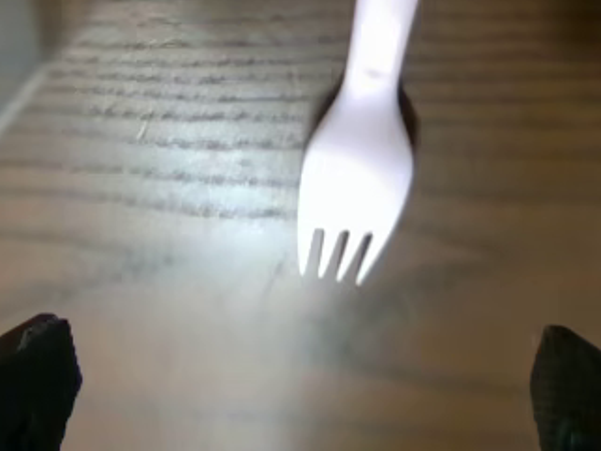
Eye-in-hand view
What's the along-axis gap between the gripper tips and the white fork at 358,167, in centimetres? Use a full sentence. For the fingertips to be even with the white fork at 358,167, the arm must advance 5.3 centimetres.
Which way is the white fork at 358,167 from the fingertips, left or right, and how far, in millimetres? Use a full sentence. Lining my fingers up with the white fork at 358,167 takes a sideways move of 14 millimetres right.
